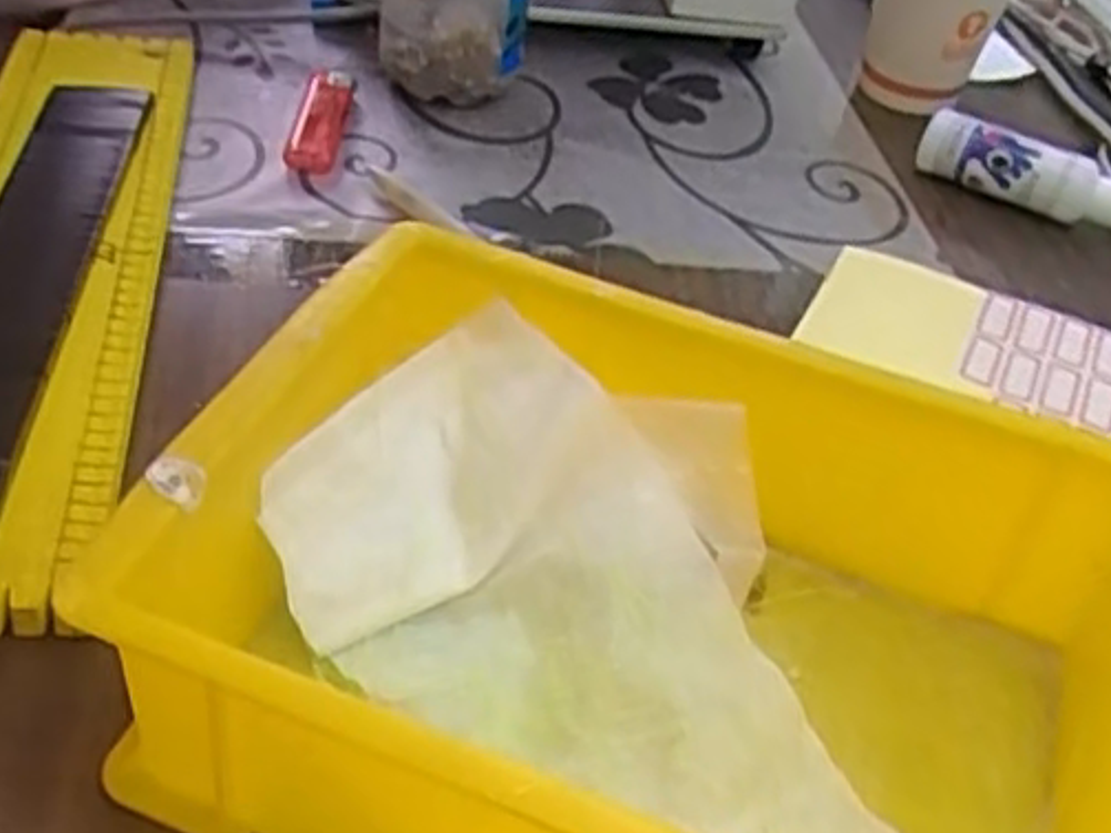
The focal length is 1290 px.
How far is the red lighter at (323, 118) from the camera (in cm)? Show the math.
Opposite edges: (336, 72), (304, 177)
True size ~ 5.0 cm
Apparent size = sqrt((336 - 304)**2 + (177 - 72)**2) = 110 px
Distance = focal length * true size / apparent size = 1290 * 5.0 / 110 = 58.6 cm
